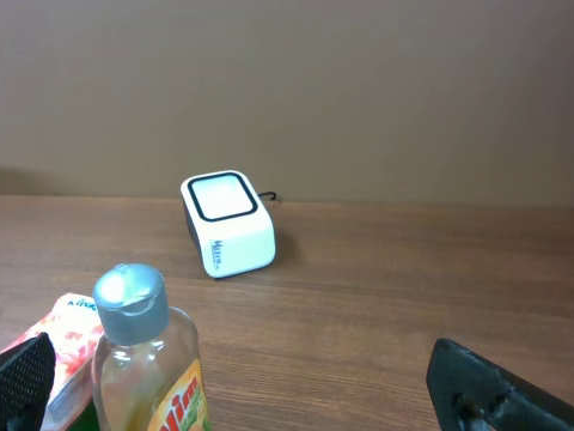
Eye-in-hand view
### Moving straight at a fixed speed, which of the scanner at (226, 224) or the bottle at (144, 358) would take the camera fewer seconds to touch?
the bottle

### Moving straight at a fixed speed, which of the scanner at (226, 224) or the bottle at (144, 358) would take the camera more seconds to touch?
the scanner

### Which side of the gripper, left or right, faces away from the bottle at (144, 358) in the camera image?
right

